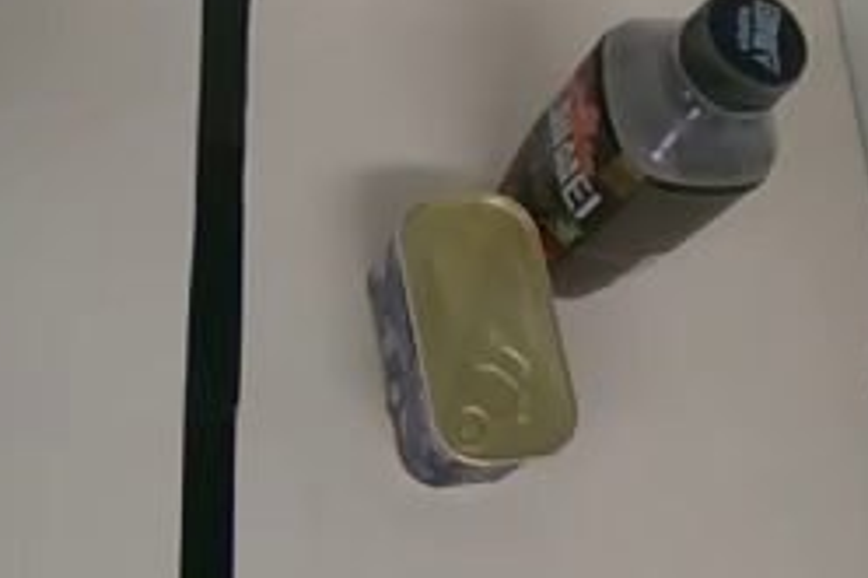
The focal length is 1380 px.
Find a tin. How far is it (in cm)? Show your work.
Location: (488, 345)
Endpoints: (440, 196), (496, 475)
Apparent size = √((496 - 440)² + (475 - 196)²) = 285 px
True size ≈ 10.3 cm
Depth = focal length × true size / apparent size = 1380 × 10.3 / 285 = 49.9 cm
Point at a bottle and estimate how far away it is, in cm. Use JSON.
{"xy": [624, 131], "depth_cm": 46.8}
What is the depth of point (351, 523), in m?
0.49
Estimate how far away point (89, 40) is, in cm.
54.0
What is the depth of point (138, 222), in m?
0.51
